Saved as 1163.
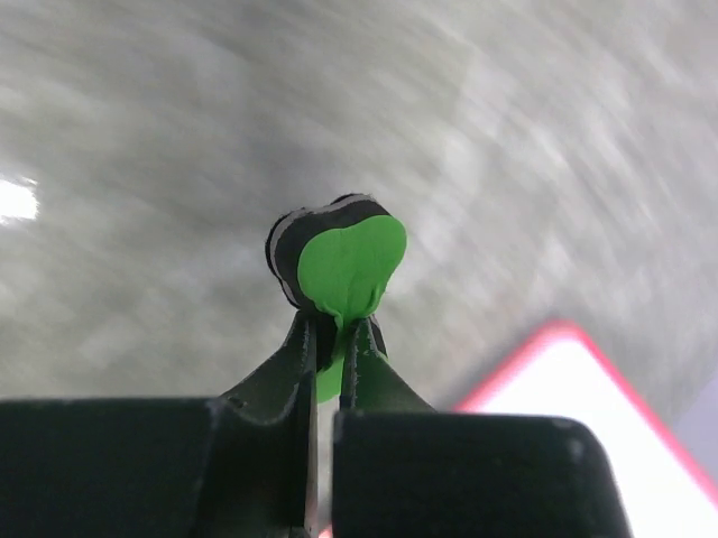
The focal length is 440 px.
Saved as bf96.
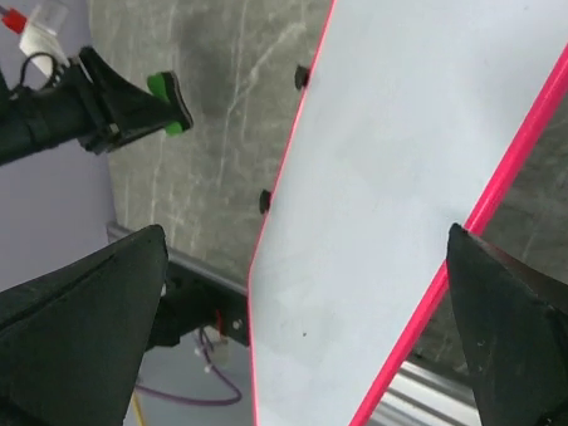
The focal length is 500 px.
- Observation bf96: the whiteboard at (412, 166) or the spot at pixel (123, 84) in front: the whiteboard at (412, 166)
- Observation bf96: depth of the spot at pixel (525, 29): 16.2 cm
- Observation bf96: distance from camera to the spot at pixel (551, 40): 15.1 cm
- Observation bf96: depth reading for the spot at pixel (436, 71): 22.1 cm
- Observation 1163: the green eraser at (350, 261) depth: 12.4 cm
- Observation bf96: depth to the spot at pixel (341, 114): 34.7 cm
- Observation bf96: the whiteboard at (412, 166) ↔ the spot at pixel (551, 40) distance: 9.2 cm
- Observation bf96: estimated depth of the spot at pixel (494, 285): 10.4 cm
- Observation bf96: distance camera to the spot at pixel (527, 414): 8.8 cm
